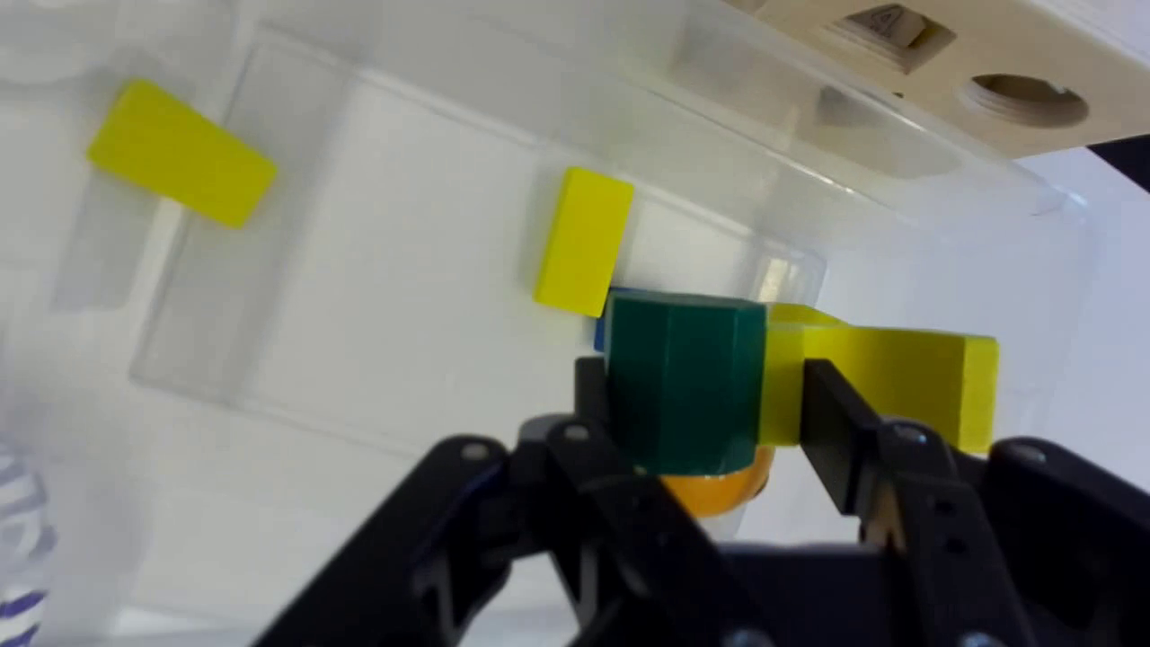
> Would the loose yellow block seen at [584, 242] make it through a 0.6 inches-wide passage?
No
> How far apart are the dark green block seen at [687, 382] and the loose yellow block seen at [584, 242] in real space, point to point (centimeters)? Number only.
14.3
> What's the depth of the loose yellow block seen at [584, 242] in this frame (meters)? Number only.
0.282
